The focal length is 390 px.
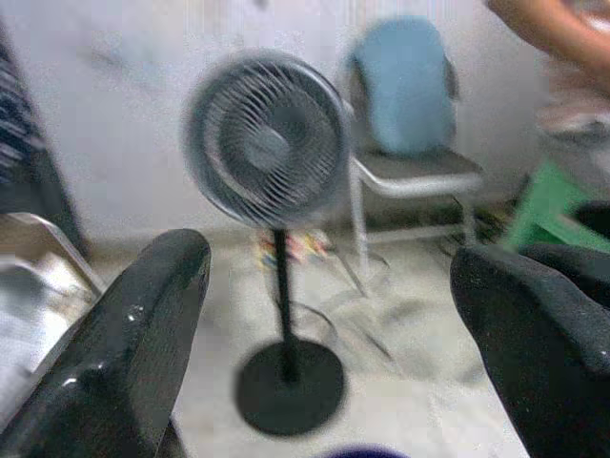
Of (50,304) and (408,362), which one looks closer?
(50,304)

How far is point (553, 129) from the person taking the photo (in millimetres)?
898

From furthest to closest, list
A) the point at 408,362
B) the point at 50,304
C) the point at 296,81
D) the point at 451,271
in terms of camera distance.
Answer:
1. the point at 408,362
2. the point at 296,81
3. the point at 50,304
4. the point at 451,271

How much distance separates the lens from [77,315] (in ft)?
1.078

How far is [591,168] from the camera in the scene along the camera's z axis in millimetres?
860

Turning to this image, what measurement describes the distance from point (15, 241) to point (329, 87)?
1.383 feet

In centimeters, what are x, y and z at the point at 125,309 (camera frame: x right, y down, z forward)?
(-3.0, 1.3, 6.4)

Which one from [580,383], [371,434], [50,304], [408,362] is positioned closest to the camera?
[580,383]

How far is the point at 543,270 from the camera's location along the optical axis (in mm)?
77

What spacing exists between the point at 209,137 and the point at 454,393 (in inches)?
33.44

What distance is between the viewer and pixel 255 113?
57.2cm

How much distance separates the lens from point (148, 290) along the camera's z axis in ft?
0.224

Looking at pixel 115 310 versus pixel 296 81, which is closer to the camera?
pixel 115 310

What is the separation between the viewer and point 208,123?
1.907 feet

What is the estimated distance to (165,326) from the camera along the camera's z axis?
0.071m

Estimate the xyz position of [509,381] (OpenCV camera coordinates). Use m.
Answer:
(0.041, 0.031, 0.078)

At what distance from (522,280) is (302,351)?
1.035 metres

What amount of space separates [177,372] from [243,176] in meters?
0.538

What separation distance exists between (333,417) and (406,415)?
176 millimetres

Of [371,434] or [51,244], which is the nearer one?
[51,244]

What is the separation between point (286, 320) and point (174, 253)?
80.4cm

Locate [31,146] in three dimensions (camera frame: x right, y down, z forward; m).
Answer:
(-0.711, -0.216, 1.001)

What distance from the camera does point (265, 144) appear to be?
0.577 meters
